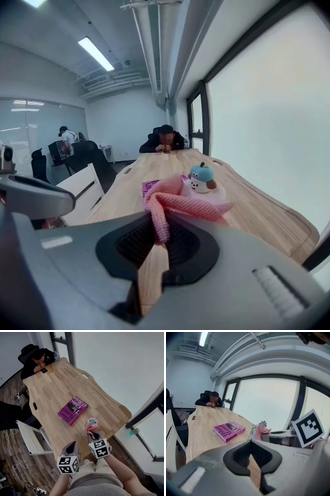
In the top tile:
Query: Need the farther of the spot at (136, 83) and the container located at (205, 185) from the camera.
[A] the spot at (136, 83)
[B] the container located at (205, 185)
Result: [A]
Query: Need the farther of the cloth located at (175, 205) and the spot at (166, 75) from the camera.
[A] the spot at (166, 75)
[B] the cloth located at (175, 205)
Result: [A]
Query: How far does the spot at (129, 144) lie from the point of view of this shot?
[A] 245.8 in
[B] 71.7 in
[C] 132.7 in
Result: [C]
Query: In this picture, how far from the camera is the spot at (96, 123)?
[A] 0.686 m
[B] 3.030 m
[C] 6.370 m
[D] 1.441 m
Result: [B]
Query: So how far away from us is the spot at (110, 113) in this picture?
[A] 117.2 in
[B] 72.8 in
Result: [A]
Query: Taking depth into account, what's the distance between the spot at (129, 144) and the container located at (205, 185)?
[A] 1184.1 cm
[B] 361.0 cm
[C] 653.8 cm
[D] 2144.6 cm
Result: [B]
